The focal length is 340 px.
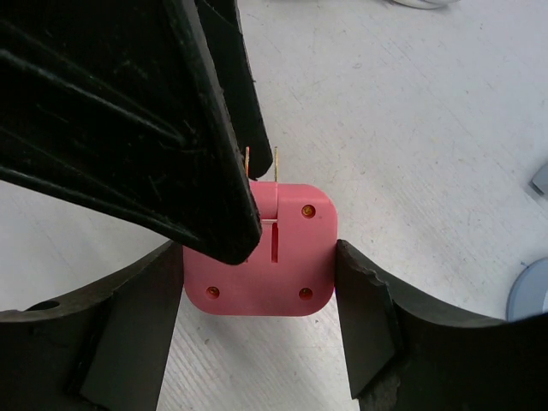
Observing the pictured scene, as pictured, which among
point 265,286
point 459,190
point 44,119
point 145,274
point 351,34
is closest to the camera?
point 44,119

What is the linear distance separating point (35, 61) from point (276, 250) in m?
0.101

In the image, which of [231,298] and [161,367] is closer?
[161,367]

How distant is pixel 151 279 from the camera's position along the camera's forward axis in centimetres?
10.3

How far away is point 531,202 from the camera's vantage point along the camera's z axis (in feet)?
0.832

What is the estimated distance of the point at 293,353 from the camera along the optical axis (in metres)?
0.216

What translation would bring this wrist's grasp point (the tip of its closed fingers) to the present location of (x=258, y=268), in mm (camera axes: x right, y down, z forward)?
(0, 8, -9)

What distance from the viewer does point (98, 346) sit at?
72mm

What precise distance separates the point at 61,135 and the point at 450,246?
0.245 m

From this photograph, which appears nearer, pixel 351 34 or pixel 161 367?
pixel 161 367

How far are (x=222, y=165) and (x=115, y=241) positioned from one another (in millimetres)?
172

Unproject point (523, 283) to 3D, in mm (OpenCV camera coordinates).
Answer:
(173, 51, 230)

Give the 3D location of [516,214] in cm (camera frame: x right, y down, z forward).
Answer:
(18.3, 0.3, 25.0)

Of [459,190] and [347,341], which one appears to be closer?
[347,341]

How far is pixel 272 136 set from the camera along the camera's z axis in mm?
248

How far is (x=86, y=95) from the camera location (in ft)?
0.233

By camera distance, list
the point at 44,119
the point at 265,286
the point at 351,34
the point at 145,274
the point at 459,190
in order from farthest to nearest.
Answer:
the point at 351,34, the point at 459,190, the point at 265,286, the point at 145,274, the point at 44,119

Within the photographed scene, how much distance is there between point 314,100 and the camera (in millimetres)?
257

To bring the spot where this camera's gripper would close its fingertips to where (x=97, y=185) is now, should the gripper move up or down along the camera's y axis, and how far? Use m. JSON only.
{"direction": "up", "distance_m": 0.023}

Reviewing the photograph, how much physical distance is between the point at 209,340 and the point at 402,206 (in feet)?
0.533

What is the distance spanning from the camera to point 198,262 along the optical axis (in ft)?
0.459

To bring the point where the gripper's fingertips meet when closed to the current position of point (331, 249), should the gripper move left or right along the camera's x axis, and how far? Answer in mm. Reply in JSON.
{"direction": "right", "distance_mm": 30}

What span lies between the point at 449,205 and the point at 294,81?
150 mm

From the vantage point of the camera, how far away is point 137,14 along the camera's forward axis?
0.066 metres

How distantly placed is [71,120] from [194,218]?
0.036m

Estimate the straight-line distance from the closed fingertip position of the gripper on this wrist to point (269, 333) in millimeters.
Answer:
93

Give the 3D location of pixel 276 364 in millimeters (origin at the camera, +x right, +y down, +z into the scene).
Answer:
(1, 98, 214)
